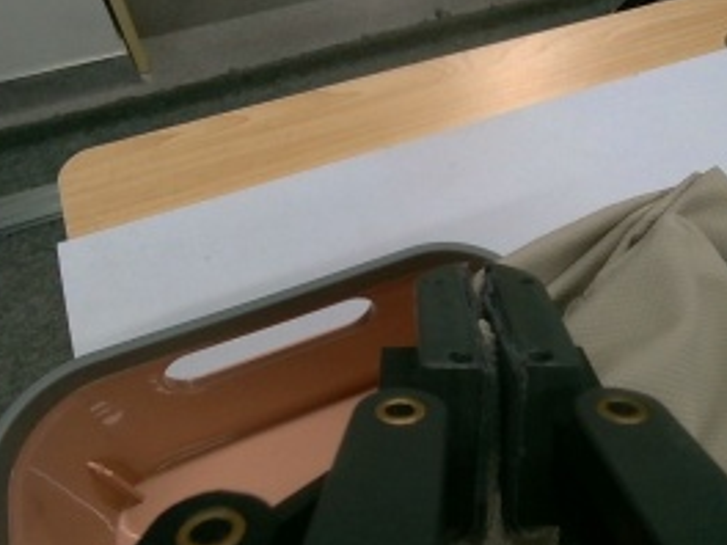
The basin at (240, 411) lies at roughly 26.6 cm from the camera.
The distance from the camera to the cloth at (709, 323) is 12.4 cm.
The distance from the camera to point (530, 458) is 7.5 cm.
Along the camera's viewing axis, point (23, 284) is 109.0 cm out.
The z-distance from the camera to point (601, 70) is 46.7 cm.
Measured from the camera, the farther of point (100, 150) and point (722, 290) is point (100, 150).
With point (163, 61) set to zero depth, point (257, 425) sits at -114.8 cm.
